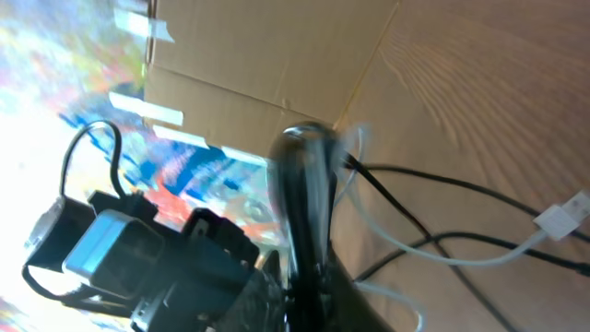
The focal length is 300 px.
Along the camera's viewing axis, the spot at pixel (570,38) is 11.5 in out.
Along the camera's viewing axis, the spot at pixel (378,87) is 28.5 in out.
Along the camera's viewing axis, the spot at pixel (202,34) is 31.7 in out.
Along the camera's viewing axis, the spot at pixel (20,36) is 32.9 in out.
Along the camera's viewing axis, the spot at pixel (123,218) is 7.3 in out.
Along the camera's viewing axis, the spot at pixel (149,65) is 34.2 in out.
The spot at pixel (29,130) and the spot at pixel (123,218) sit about 44.4 in from each other.
